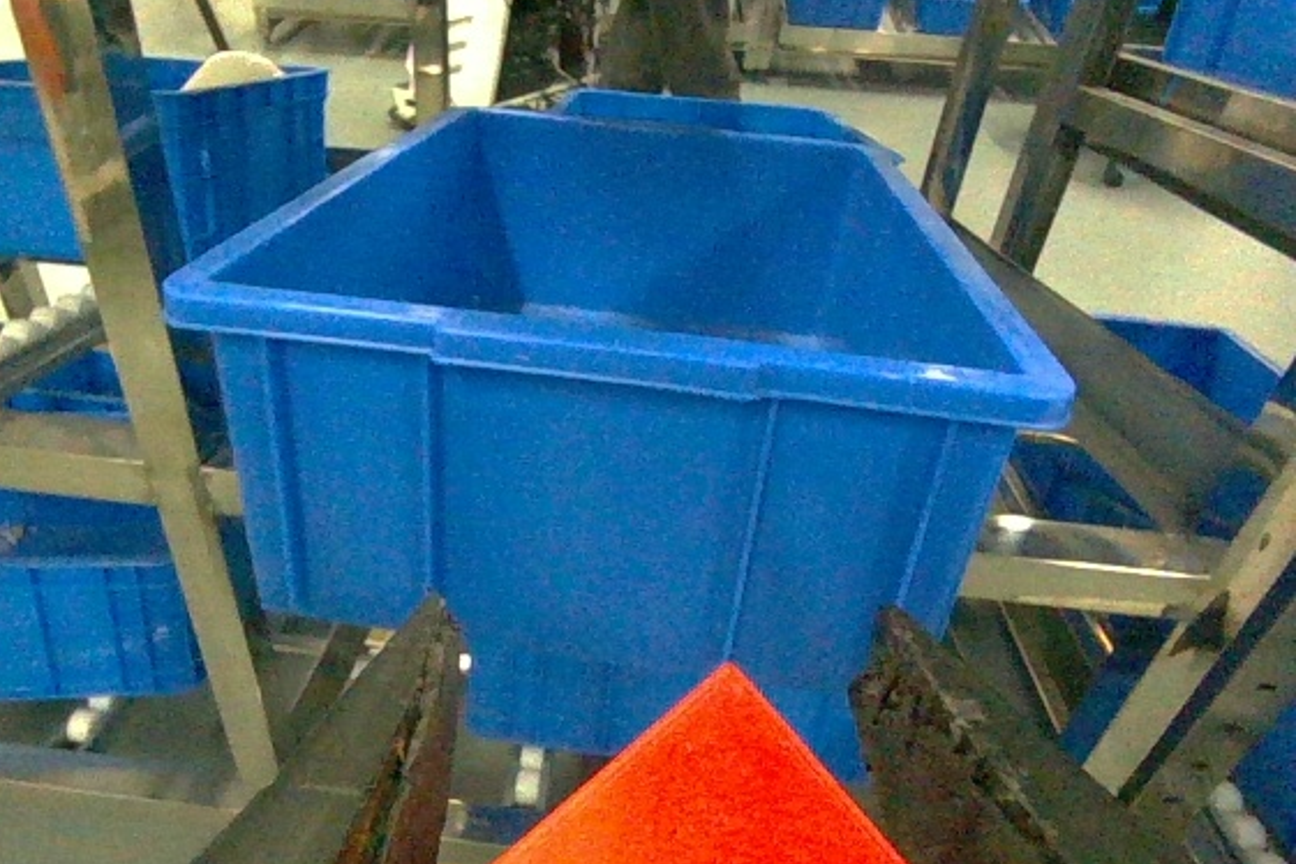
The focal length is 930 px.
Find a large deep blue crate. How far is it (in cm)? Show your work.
Location: (627, 428)
Endpoints: (231, 436), (1058, 367)
Apparent size = sqrt((1058 - 231)^2 + (436 - 367)^2) = 830 px
Actual size: about 33.5 cm
Distance = focal length * actual size / apparent size = 930 * 33.5 / 830 = 37.5 cm
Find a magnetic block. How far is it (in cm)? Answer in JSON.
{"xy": [708, 853], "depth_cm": 6.3}
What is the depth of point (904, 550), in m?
0.377
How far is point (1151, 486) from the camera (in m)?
0.652
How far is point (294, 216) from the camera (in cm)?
45.9
